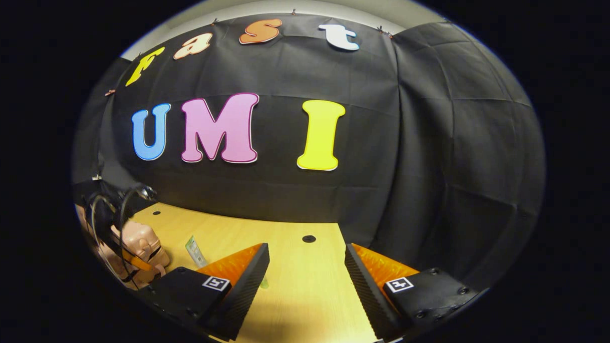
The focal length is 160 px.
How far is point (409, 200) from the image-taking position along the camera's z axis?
0.624 metres

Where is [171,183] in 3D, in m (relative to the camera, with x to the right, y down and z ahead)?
(-0.675, 0.062, 0.592)

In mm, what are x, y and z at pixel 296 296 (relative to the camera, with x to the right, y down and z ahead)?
(-22, 367, 291)

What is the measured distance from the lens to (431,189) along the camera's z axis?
531 mm

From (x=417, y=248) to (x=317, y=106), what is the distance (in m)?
0.874

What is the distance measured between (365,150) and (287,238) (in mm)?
530

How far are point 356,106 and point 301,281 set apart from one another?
2.481 ft

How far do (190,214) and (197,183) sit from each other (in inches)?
8.82

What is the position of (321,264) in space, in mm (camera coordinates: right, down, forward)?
(54, 339, 434)

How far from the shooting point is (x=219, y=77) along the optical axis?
501mm

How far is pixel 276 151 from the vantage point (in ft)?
1.994

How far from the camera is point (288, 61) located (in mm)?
531

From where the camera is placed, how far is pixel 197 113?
0.518m

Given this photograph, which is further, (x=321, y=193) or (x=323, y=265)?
(x=321, y=193)

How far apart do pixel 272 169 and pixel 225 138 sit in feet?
0.793

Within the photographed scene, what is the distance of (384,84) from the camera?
60.5cm

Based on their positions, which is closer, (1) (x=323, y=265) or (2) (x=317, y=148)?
(1) (x=323, y=265)

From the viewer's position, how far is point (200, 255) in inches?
12.02

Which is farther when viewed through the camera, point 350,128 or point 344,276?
point 350,128

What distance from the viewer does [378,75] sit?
59.2 centimetres

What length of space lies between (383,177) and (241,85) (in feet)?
2.584
